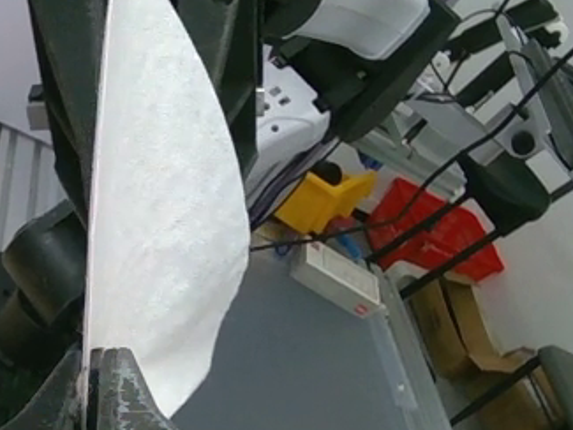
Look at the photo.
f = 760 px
Q: Compared to point (277, 406), how much farther from the lens is point (468, 279)? Answer in centimetres.
A: 224.9 cm
Q: What's the camera depth reading for point (311, 406)? Answer in centimetres.
A: 79.6 cm
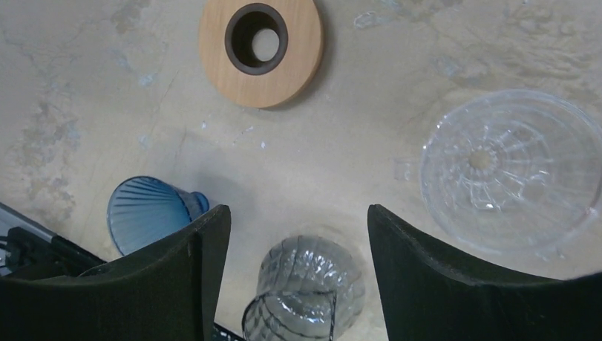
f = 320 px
Q: What's the camera depth reading for point (151, 237)? Answer in centimetres.
A: 33.0 cm
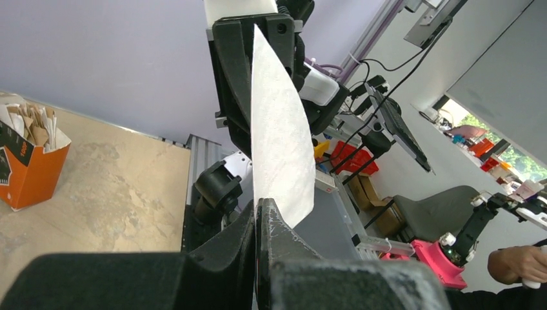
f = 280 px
Q: What's the camera depth reading for point (404, 175)? Answer in centimetres.
A: 273.7 cm
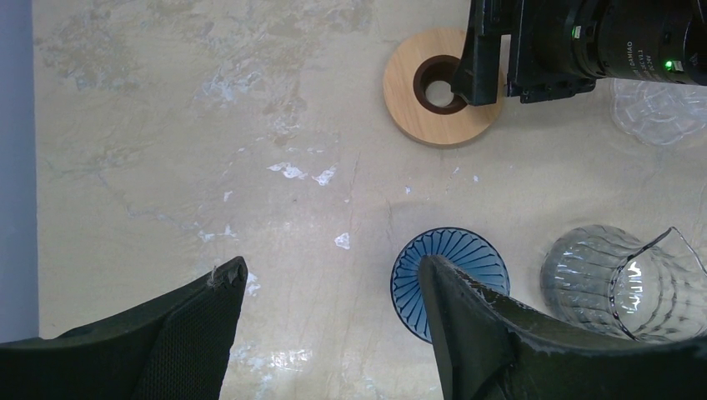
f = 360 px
Q: What's the camera depth reading for point (511, 213)? Answer in centimetres.
A: 36.7 cm
